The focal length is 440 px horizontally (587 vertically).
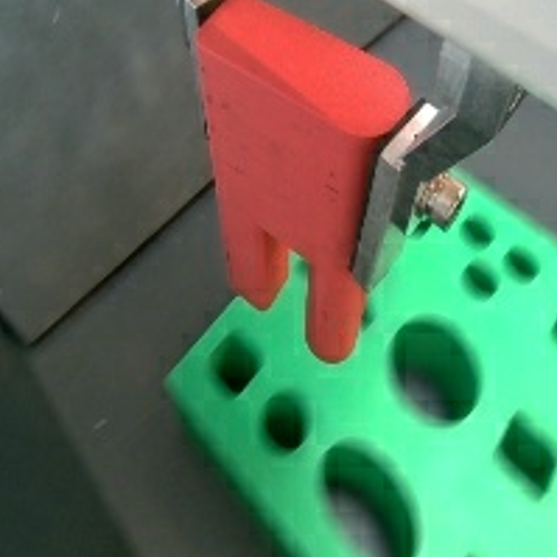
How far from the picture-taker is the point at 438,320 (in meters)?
0.272

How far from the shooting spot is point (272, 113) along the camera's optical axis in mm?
123

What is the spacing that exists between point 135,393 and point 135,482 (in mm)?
46

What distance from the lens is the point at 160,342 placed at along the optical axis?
1.034 ft

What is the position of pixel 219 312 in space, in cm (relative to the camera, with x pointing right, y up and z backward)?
(-4.4, -1.9, -32.7)

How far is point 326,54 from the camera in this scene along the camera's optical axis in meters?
0.121

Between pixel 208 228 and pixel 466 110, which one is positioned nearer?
pixel 466 110

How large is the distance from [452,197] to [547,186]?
34.3cm

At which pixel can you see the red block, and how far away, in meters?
[292,146], 0.125 meters

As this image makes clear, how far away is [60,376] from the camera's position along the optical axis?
30.2 centimetres

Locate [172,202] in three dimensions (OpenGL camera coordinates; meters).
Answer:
(-0.089, 0.047, -0.363)

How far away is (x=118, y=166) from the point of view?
13.04 inches

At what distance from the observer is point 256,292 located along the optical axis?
0.193 m

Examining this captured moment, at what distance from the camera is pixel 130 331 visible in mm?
319

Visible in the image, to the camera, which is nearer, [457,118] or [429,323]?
[457,118]

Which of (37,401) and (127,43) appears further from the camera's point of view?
(127,43)

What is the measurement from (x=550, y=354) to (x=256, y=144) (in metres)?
0.219

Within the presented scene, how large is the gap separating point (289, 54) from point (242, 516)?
0.693 ft
